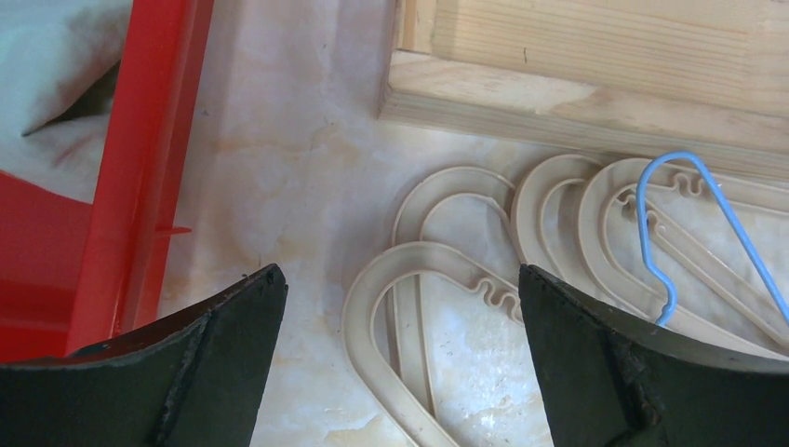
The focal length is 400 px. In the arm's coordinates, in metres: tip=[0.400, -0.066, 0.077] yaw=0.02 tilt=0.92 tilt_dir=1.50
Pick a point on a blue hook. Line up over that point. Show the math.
Blue hook: pixel (680, 154)
Where the gripper would land: (389, 267)
Error right in the image ≈ 0.136 m
Error up in the image ≈ 0.054 m
Image right, in the arm's axes = (cos(yaw), sin(yaw)) = (cos(0.02), sin(0.02)) = (1.000, 0.020)
Image up, in the arm's axes = (-sin(yaw), cos(yaw)) = (-0.020, 1.000)
Move = error right × image right + error up × image up = 0.136 × (1.000, 0.020) + 0.054 × (-0.020, 1.000) = (0.135, 0.057) m
New position = tip + move = (0.400, -0.066) + (0.135, 0.057) = (0.535, -0.009) m
Length of the move = √(0.135² + 0.057²) = 0.147 m
Lined up to begin with (within 0.02 m)? 0.147 ≥ 0.02, so no
